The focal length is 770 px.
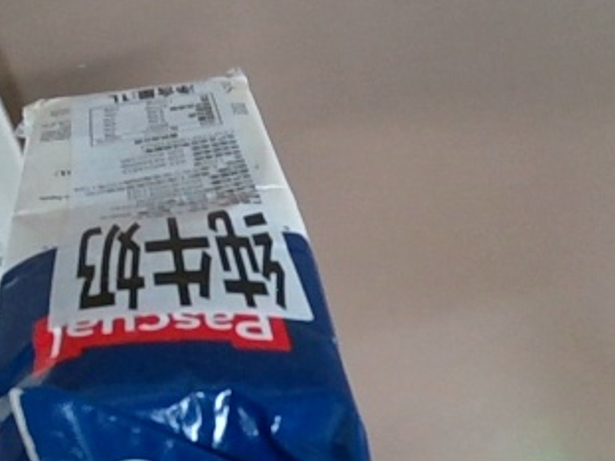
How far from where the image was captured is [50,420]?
0.109m

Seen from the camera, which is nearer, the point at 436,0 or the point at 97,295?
the point at 97,295

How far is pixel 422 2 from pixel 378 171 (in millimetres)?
92

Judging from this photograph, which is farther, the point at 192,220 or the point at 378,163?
the point at 378,163

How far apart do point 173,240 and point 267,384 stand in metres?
0.056

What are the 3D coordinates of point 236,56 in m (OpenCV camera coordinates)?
(-0.037, -0.087, 0.401)

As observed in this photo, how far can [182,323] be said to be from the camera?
0.436 feet

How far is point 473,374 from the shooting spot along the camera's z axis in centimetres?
53.2

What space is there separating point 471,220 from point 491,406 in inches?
6.32

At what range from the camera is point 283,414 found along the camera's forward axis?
118mm

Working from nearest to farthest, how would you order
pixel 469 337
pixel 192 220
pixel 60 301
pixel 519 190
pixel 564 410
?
pixel 60 301 < pixel 192 220 < pixel 519 190 < pixel 469 337 < pixel 564 410

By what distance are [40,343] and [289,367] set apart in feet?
0.141

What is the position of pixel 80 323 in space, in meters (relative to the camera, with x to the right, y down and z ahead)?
(-0.040, 0.016, 0.132)

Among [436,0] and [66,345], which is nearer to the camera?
[66,345]

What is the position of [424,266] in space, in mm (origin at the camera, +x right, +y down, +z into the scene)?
(72, 23, 479)

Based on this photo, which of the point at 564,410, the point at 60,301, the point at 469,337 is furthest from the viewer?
the point at 564,410

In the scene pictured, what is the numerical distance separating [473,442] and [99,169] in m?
0.438

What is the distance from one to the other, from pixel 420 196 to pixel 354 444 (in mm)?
340

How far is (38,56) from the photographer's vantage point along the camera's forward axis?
15.35 inches

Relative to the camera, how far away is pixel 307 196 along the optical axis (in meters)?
0.447

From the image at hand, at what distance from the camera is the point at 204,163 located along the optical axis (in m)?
0.213

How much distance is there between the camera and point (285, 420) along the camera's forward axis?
0.118m

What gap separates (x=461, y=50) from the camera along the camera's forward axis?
41.2cm
